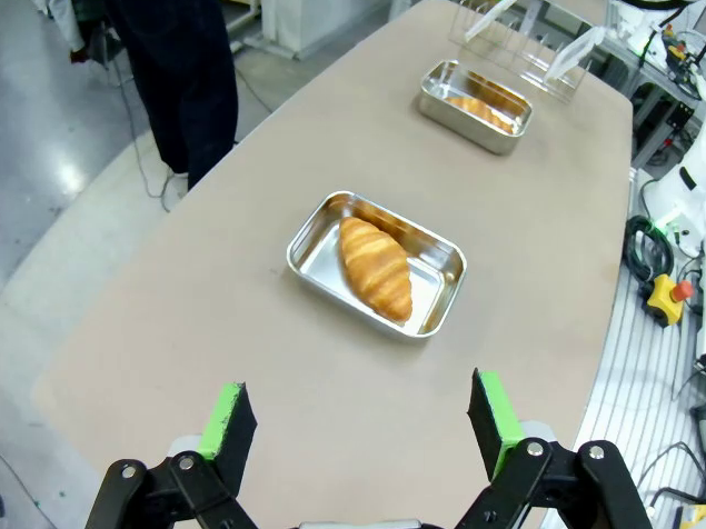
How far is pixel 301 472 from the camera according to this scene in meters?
0.375

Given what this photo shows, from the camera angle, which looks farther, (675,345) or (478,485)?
(675,345)

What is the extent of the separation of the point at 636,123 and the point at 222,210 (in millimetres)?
2345

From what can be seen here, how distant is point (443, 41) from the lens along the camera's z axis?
0.772 m

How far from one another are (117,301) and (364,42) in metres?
0.652

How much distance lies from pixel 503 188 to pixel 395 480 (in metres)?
0.443

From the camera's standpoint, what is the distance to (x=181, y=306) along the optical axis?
444 millimetres

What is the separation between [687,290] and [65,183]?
2297 millimetres

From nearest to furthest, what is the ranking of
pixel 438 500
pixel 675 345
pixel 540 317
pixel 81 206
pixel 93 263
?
pixel 438 500, pixel 540 317, pixel 675 345, pixel 93 263, pixel 81 206

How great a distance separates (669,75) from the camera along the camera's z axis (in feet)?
3.837

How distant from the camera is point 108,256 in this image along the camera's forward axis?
1429 millimetres

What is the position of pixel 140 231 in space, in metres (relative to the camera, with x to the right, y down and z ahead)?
(-0.870, -0.136, 1.496)

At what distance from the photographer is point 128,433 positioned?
14.44 inches

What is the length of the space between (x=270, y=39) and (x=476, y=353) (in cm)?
229.1

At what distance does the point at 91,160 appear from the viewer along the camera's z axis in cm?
163.9

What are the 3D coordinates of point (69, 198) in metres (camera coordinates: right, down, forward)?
(-1.314, -0.311, 1.533)

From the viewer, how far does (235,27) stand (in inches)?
84.97

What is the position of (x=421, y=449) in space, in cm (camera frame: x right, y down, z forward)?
(7.4, 19.9, 40.0)

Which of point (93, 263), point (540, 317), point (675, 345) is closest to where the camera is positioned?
point (540, 317)

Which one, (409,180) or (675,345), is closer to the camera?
(409,180)

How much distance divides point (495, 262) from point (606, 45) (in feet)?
4.750

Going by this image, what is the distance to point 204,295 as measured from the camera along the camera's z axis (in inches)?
17.87

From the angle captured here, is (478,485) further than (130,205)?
No
